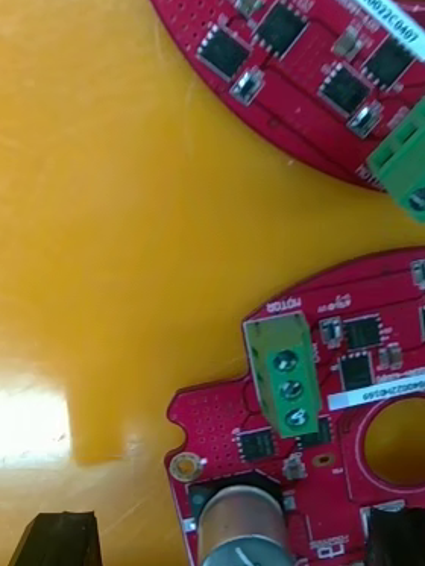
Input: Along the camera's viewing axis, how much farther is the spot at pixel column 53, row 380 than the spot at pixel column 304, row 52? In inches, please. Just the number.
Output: 1.0
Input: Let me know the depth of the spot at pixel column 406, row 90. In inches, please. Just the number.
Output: 3.5
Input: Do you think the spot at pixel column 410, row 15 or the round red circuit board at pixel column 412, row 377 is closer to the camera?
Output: spot at pixel column 410, row 15
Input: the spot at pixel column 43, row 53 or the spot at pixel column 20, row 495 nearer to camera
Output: spot at pixel column 43, row 53
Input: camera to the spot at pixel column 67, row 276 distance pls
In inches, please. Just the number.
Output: 4.0
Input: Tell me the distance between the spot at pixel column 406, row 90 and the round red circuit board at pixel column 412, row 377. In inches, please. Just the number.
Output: 2.0
